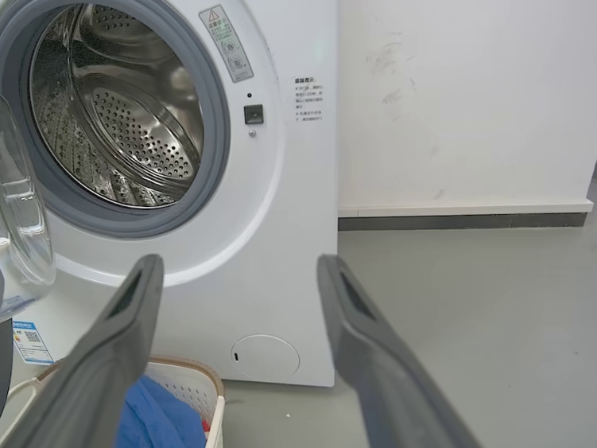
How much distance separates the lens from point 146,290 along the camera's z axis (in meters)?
0.092

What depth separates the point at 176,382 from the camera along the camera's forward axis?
0.567 m

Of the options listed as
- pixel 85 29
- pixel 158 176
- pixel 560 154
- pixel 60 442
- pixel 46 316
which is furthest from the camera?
pixel 560 154

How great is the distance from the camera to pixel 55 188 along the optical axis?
1.803 feet

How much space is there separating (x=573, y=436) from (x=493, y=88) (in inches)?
29.06

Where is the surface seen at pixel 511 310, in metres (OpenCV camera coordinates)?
(0.434, 0.180, 0.875)

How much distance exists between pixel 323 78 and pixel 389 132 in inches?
26.23

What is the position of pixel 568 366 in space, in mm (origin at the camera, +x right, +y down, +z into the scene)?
(468, 250, 743)

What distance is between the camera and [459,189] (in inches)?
44.19

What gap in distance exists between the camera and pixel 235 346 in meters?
0.630

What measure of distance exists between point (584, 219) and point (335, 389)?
2.874 feet

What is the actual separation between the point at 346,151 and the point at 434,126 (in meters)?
0.218

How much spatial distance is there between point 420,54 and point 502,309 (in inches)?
23.42

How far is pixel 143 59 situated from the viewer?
0.789 meters

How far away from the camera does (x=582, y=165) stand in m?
1.089

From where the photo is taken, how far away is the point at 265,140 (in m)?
0.480

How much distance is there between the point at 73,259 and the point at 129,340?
0.597 meters

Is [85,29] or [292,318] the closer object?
[292,318]

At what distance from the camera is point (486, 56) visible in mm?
973

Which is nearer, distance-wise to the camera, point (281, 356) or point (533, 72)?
point (281, 356)

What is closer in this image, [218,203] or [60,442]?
[60,442]

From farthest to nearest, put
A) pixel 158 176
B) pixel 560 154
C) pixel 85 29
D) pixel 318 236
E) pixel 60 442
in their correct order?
pixel 560 154, pixel 158 176, pixel 85 29, pixel 318 236, pixel 60 442

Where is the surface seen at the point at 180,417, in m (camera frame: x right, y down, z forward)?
(-0.169, 0.278, 0.533)
